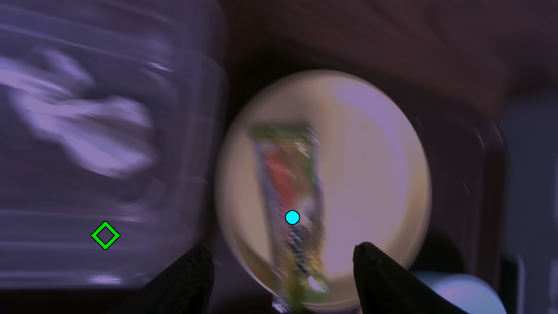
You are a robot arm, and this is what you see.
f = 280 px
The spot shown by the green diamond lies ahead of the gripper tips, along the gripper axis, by 79 mm.
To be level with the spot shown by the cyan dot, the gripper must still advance 112 mm.
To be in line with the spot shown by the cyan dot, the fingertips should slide 10 mm to the right.
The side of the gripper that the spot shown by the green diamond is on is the left.
